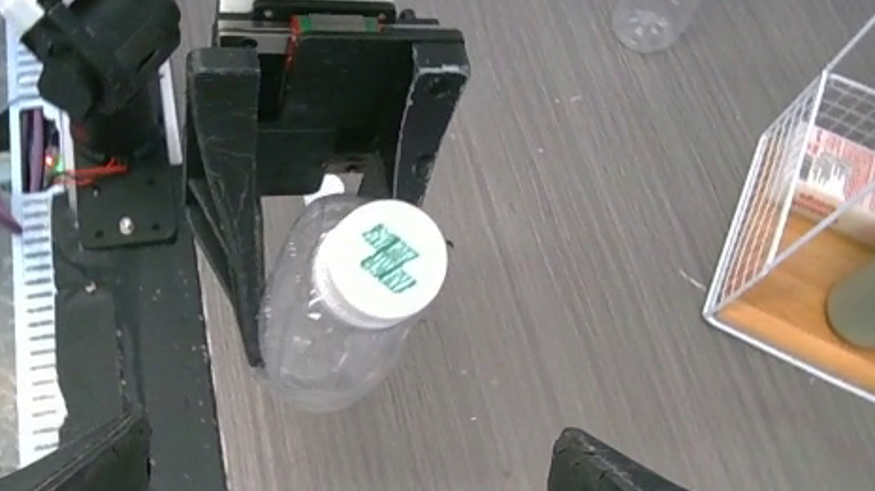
1. Looking at the image, how far left or right of the fingertips is the white cap at column 382, row 260?
0.8 cm to the right
